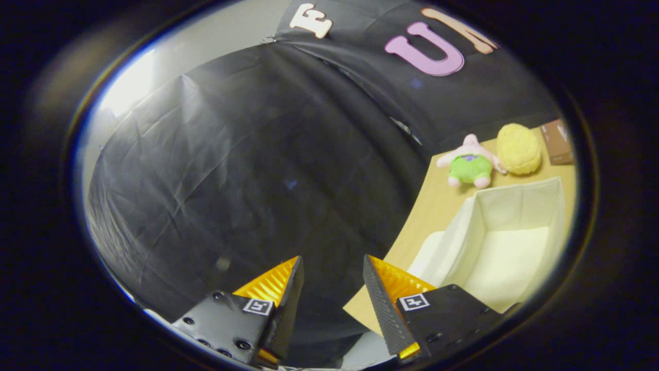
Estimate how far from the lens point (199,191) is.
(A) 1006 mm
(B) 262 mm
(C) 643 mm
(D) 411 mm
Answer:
D
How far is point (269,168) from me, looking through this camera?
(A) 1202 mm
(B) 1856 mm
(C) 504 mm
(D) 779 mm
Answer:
C
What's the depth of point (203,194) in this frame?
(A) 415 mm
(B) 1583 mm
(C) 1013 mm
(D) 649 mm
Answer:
A
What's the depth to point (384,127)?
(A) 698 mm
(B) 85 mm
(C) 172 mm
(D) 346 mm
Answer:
A
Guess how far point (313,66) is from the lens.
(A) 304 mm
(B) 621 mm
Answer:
B
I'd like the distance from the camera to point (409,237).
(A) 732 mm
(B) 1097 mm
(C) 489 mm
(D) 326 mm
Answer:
C
